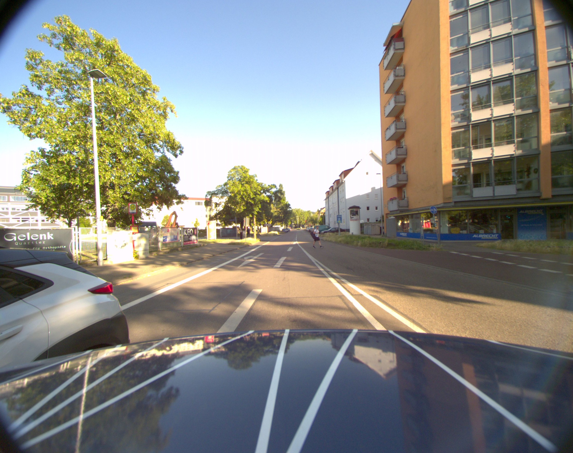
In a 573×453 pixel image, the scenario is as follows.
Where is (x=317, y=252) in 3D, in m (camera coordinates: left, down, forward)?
(-2.01, 1.61, 13.55)

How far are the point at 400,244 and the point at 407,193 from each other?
9.77m

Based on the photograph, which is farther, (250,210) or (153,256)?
(250,210)

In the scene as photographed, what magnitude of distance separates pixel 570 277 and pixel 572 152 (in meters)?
12.7

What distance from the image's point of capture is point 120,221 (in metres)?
13.1

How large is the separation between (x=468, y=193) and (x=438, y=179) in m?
2.28

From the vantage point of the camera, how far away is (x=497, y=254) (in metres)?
10.5

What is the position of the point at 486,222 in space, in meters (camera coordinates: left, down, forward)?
(-19.48, -0.59, 19.70)

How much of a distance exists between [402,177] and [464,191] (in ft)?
20.9

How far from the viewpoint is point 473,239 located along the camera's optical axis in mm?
15427

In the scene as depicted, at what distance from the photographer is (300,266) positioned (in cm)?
892

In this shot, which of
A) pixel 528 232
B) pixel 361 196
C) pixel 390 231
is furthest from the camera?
pixel 361 196

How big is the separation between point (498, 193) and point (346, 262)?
43.4 feet

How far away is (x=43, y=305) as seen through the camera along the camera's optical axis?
1447 millimetres

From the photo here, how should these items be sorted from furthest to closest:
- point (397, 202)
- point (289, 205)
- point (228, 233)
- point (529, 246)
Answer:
point (289, 205) → point (228, 233) → point (397, 202) → point (529, 246)

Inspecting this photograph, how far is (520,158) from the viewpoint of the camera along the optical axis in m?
13.6

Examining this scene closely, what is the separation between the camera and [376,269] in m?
8.05

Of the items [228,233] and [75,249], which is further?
[228,233]

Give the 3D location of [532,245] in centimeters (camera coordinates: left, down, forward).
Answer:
(-1440, 98, 1183)

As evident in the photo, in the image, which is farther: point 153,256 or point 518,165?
point 518,165

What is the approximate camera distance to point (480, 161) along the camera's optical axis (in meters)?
14.4

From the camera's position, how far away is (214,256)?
13.3 meters

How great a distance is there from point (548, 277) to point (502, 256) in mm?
4430
